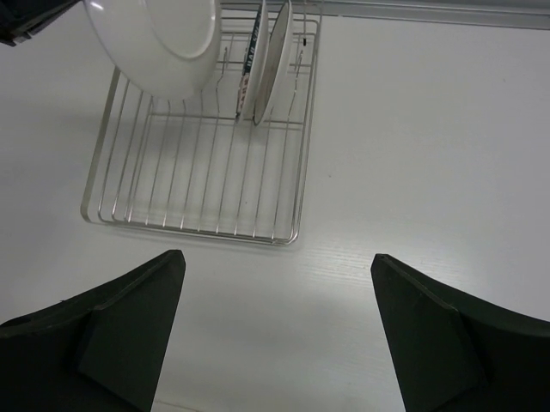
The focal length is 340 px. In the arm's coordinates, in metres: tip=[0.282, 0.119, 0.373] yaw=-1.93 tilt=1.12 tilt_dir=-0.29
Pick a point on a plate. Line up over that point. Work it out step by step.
Plate: at (278, 60)
Spot straight below the gripper: (311, 287)
Error right in the picture ≈ -0.027 m
Error up in the picture ≈ 0.273 m
Picture right, in the arm's axes = (cos(yaw), sin(yaw)) = (cos(-1.93), sin(-1.93)) = (-0.352, -0.936)
Picture up, in the arm's axes = (-sin(yaw), cos(yaw)) = (0.936, -0.352)
Move = error right × picture right + error up × picture up = -0.027 × (-0.352, -0.936) + 0.273 × (0.936, -0.352) = (0.265, -0.071) m
Goal = tip + move = (0.282, 0.119) + (0.265, -0.071) = (0.547, 0.048) m
Distance to move = √(0.265² + (-0.071)²) = 0.274 m
Lined up already (within 0.02 m)? 0.274 ≥ 0.02, so no
